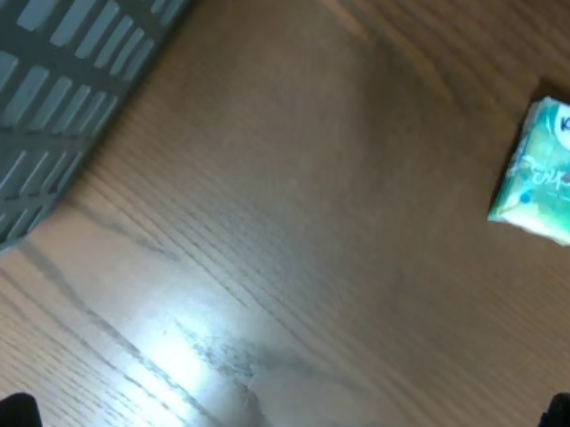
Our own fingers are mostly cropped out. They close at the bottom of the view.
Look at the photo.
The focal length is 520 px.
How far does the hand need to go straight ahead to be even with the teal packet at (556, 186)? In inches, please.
Approx. 8.0 in.
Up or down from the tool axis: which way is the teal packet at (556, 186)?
Down.
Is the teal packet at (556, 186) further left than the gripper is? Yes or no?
no
